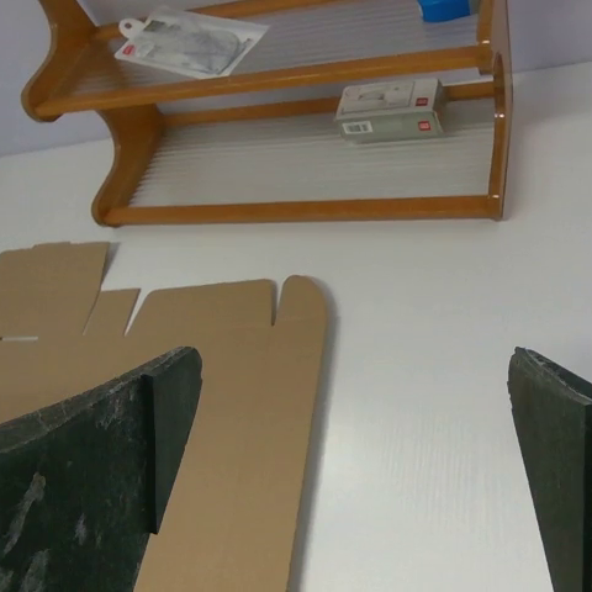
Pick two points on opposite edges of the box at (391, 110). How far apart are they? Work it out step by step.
Physical span ≈ 11.7 cm
Endpoints: (335, 115), (442, 107)
Apparent span = √((442 - 335)² + (115 - 107)²) = 107 px
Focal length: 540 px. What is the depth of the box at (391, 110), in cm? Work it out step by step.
Depth = focal length × physical span / apparent span = 540 × 11.7 / 107 = 59.0 cm
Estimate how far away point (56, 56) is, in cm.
58.4
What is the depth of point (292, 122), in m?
0.68
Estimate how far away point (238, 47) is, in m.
0.52
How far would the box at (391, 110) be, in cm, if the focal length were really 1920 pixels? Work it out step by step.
Depth = focal length × physical span / apparent span = 1920 × 11.7 / 107 = 209.9 cm
